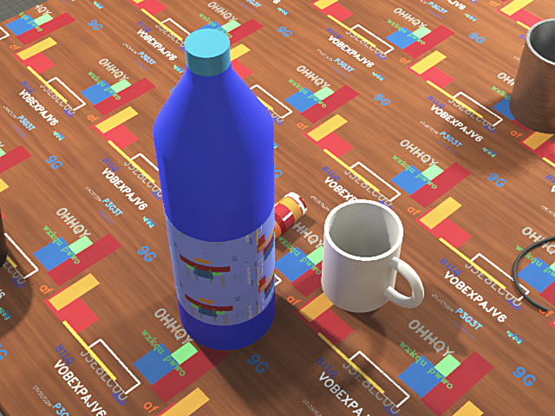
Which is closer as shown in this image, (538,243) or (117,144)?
(538,243)

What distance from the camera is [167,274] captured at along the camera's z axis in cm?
85.7

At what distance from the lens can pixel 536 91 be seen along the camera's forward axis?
94.7cm

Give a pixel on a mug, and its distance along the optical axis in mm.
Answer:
(365, 275), 785 mm

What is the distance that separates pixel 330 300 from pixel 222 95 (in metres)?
0.292

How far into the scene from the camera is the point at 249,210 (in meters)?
0.669

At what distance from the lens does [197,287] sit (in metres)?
0.737

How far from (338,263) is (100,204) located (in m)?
0.272

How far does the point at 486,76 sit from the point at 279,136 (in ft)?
0.850

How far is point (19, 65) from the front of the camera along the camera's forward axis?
1056 mm

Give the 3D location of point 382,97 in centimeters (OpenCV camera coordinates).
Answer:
(11.9, -12.5, 101.9)

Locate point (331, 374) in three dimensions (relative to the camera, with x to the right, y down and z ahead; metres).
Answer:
(0.047, 0.146, 0.786)

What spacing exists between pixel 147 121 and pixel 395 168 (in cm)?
27.7

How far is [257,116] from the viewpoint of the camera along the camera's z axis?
2.082 ft

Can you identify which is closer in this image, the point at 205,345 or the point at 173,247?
the point at 173,247

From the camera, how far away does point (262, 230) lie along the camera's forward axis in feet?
2.301

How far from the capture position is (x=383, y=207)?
0.807 metres

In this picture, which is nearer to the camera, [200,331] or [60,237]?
[200,331]
